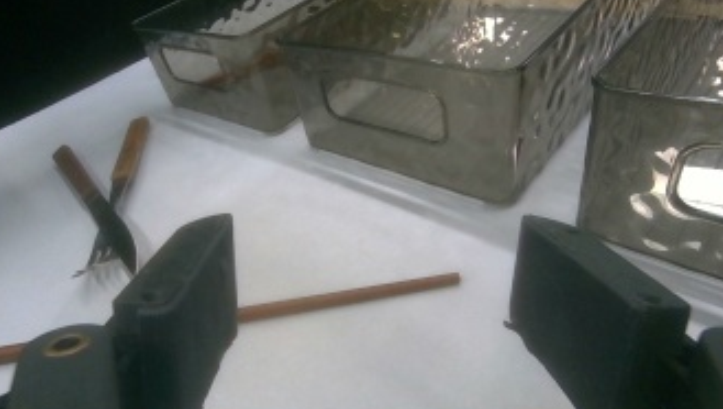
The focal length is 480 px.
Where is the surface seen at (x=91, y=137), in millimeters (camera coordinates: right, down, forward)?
(-240, -59, 409)

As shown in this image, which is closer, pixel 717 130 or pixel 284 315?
pixel 717 130

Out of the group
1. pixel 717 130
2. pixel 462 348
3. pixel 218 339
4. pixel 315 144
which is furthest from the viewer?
pixel 315 144

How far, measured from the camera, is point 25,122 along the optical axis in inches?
18.10

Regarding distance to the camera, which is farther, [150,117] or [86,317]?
[150,117]

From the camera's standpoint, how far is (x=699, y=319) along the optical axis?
0.19 metres

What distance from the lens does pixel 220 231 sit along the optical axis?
0.09 m

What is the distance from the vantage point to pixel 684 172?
0.596 ft

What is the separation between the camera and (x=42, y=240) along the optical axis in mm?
303

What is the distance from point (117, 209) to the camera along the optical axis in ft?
1.03

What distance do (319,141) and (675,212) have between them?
20.2cm

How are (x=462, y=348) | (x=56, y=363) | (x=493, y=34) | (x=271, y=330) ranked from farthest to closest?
(x=493, y=34)
(x=271, y=330)
(x=462, y=348)
(x=56, y=363)

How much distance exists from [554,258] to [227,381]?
161 mm

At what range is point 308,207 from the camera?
28.2cm

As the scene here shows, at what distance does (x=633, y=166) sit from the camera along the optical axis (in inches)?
7.56

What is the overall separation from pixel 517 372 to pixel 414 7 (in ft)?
0.98

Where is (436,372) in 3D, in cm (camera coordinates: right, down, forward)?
(2.9, 6.6, 18.9)

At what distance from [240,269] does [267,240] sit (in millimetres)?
23

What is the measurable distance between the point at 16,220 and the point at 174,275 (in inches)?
13.19

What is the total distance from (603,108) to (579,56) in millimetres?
83

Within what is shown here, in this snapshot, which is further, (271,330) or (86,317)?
(86,317)

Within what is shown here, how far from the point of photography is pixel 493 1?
460 millimetres

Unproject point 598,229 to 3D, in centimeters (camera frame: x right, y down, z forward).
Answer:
(10.6, 1.2, 22.1)
